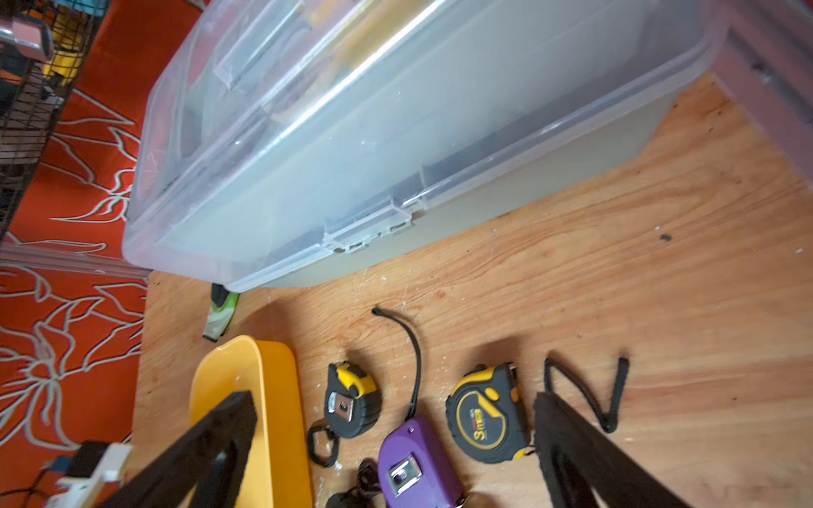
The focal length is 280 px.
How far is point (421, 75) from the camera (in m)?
0.133
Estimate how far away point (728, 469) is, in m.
0.174
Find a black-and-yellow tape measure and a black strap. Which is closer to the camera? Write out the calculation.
Black-and-yellow tape measure: at (487, 418), depth ≈ 22.4 cm
Black strap: at (334, 438), depth ≈ 33.5 cm
Depths: 22.4 < 33.5
Answer: black-and-yellow tape measure
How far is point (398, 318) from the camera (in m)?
0.328
